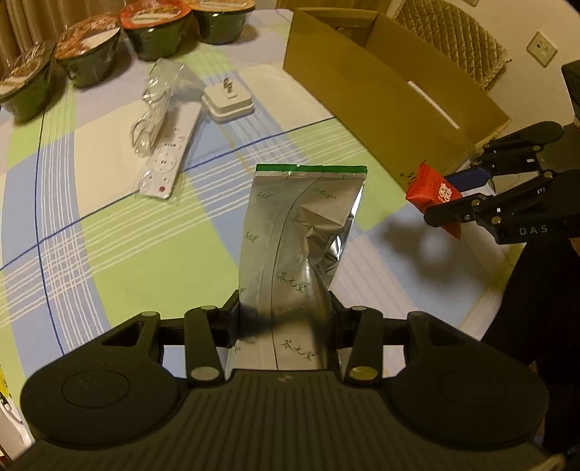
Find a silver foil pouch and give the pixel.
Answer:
[301, 232]

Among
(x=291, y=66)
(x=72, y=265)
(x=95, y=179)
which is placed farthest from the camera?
(x=291, y=66)

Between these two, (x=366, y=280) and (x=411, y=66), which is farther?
(x=411, y=66)

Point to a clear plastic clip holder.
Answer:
[156, 105]

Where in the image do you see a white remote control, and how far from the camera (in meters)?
(169, 159), 0.289 meters

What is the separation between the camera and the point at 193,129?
0.33m

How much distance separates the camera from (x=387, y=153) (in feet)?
1.09

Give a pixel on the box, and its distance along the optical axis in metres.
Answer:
(381, 91), 0.286 metres

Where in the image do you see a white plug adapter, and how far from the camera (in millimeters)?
(228, 100), 330 millimeters

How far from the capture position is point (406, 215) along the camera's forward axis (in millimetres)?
326

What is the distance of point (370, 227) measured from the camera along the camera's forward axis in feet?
1.01

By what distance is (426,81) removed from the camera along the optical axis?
39.4 cm

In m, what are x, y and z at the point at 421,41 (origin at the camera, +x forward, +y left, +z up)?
(0.350, -0.247, 0.333)

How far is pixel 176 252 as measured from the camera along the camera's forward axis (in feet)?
0.84

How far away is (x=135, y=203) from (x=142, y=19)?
359 mm

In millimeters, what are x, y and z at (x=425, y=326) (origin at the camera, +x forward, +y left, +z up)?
(77, -47, -34)

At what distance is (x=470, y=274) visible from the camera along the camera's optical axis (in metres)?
0.30

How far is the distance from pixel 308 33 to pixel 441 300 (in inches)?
16.34

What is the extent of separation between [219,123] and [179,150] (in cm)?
7.8

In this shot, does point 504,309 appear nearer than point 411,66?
Yes

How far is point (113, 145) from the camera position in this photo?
0.30 meters

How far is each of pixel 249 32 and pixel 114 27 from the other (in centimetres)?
29.7

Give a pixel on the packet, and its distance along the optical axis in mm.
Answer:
[431,192], 189 mm
